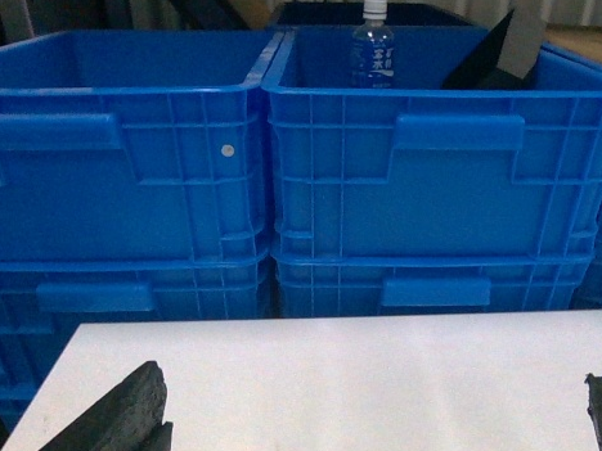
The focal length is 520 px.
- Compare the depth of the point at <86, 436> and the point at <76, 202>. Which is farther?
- The point at <76, 202>.
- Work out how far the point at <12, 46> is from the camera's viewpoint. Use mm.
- 628mm.
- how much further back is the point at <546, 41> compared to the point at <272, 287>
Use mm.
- 145mm.
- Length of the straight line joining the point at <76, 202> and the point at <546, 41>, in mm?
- 594mm.
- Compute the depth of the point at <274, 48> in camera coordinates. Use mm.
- 619mm.
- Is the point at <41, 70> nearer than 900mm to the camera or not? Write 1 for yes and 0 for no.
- 1
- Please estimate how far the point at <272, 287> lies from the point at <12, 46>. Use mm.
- 412mm.
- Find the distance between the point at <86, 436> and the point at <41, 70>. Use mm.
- 699mm.
